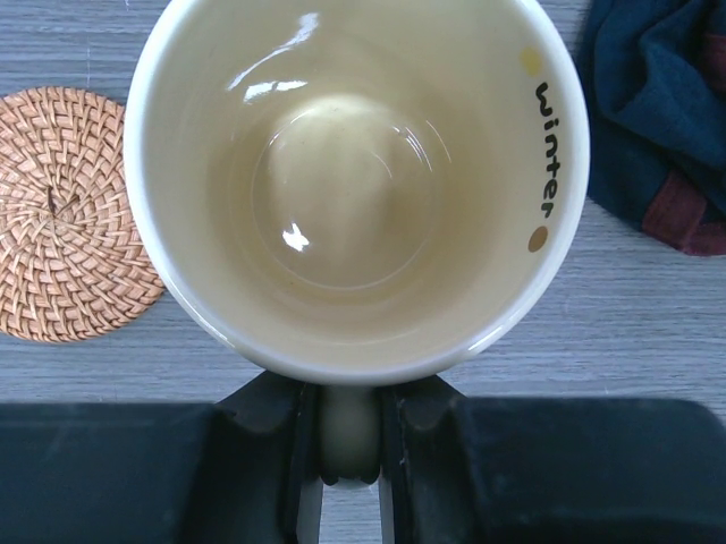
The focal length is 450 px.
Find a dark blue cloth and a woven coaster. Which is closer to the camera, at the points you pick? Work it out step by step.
Dark blue cloth: at (656, 112), depth ≈ 14.5 cm
Woven coaster: at (79, 277), depth ≈ 17.4 cm
Comparison: 14.5 < 17.4
Answer: dark blue cloth
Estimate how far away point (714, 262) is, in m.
0.193
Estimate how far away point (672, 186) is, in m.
0.164
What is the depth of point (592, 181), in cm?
18.2
